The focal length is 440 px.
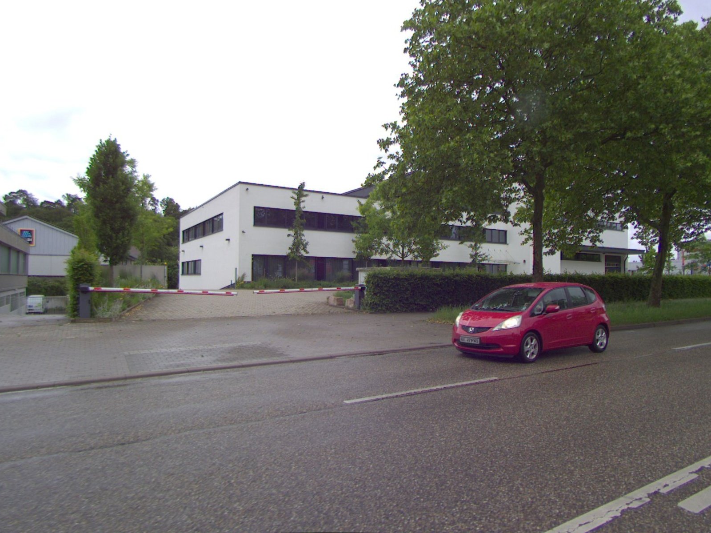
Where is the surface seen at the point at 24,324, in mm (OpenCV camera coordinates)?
(-9037, 1532, 11441)

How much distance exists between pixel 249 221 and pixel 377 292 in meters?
16.0

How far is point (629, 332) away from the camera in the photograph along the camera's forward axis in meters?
13.1

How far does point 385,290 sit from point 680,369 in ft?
36.8

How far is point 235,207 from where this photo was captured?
30.6 metres

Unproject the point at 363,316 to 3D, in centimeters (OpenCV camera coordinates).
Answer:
(27, 168, 1545)

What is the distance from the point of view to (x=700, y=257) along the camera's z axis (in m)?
68.4

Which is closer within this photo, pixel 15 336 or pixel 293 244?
pixel 15 336

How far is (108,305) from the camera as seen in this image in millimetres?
13466

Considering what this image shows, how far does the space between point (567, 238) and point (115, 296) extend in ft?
70.2

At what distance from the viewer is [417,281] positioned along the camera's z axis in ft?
61.4

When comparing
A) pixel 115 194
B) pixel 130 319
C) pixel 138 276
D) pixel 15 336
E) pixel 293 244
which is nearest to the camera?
pixel 15 336

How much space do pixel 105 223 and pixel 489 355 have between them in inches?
604

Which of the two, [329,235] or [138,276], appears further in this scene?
[329,235]

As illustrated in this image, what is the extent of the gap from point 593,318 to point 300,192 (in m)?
23.5

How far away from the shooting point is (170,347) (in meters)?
9.24

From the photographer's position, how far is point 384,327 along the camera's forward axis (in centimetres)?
1299

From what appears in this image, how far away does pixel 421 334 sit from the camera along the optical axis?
11887 mm

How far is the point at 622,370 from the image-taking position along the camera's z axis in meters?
7.50

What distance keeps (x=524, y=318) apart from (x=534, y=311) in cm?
24

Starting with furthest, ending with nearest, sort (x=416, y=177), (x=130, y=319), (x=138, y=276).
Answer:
(x=138, y=276), (x=416, y=177), (x=130, y=319)

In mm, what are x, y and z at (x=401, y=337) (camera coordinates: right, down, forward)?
(1168, 1785, 11478)
